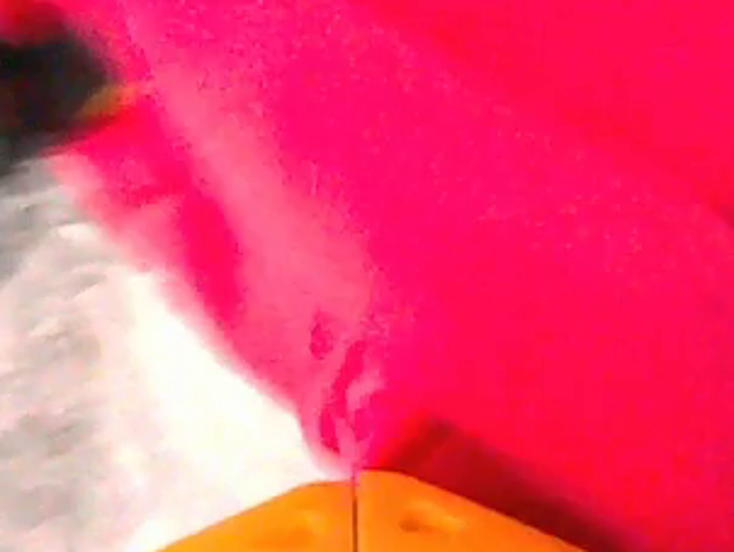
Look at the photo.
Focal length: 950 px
Along the viewing direction, how far away is the surface at 47,412? Use mm.

about 582 millimeters

Which is the more faraway one, the surface at 351,541 or the surface at 15,387?

the surface at 15,387

Is it the surface at 151,361 or the surface at 419,497 that's farther from the camera?

the surface at 151,361

Need the farther of the surface at 222,550 and the surface at 120,358 from the camera.

the surface at 120,358

Calculate the distance from the surface at 419,497 to the surface at 222,550. Use mm.

about 19 millimeters

